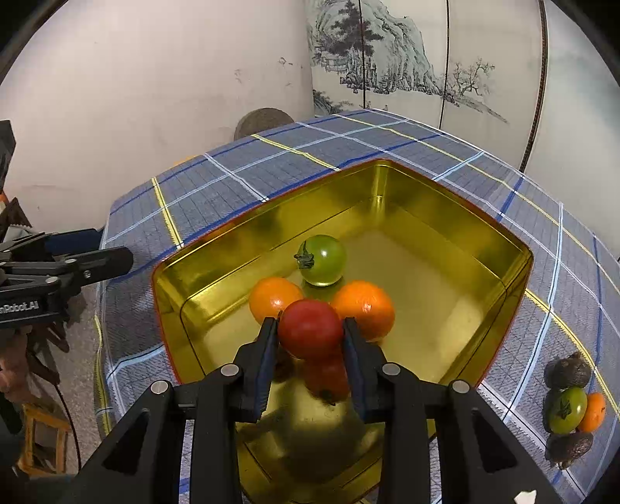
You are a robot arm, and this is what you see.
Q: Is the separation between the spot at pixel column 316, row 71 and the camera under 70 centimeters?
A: No
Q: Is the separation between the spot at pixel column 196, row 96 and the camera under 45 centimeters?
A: No
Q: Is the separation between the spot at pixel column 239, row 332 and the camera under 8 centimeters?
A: No
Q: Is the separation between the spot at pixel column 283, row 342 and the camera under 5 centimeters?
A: No
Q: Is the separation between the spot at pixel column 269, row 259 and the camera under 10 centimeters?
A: No
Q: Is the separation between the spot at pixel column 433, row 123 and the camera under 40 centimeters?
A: No
